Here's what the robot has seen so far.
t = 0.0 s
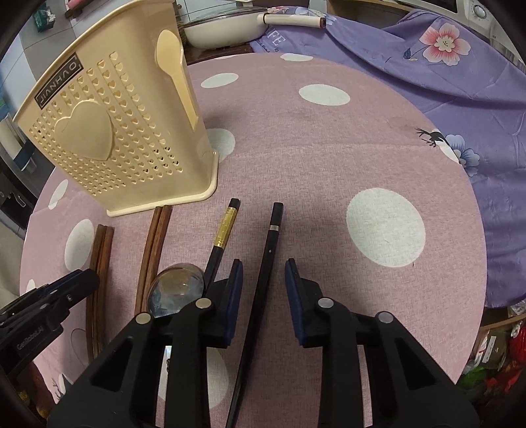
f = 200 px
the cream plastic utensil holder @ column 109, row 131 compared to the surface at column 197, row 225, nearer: The cream plastic utensil holder @ column 109, row 131
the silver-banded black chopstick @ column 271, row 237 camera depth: 136 millimetres
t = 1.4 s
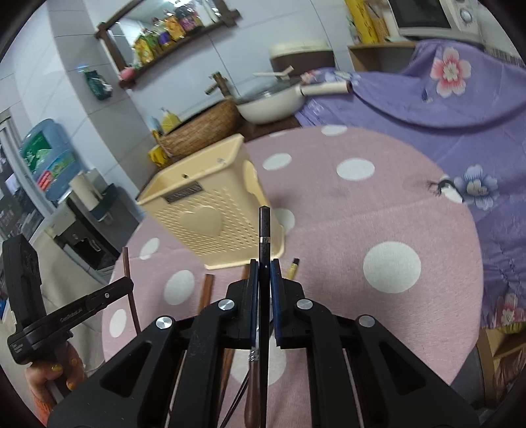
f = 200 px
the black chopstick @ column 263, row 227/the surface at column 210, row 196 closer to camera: The black chopstick @ column 263, row 227
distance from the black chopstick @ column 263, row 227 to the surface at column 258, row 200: 98 millimetres
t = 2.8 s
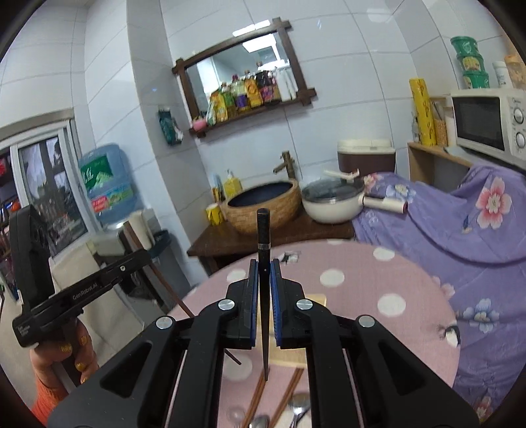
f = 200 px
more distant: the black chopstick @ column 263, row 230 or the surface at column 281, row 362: The surface at column 281, row 362
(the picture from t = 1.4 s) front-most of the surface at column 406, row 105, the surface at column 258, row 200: The surface at column 258, row 200
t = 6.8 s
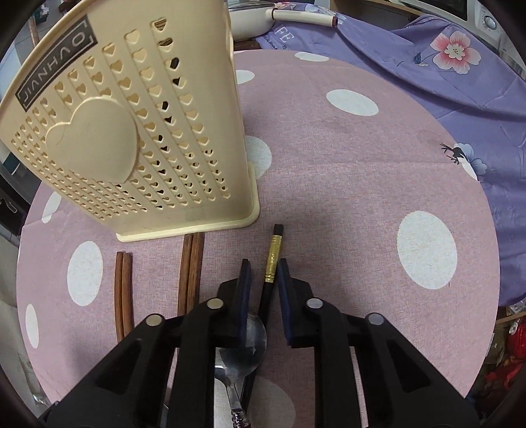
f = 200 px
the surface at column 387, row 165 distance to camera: 163 millimetres
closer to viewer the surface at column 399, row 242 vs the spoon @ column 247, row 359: The spoon @ column 247, row 359
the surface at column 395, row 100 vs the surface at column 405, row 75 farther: The surface at column 405, row 75
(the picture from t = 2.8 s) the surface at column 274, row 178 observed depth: 1200 millimetres
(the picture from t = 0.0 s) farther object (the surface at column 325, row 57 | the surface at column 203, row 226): The surface at column 325, row 57
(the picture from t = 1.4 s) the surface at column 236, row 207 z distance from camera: 209 millimetres
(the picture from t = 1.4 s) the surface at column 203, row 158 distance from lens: 244 millimetres
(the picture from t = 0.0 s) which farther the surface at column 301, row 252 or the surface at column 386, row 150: The surface at column 386, row 150
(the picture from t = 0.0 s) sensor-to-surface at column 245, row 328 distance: 112 millimetres
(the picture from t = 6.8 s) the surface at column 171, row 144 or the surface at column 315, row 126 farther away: The surface at column 315, row 126
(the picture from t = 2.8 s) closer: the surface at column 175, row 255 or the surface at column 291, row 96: The surface at column 291, row 96
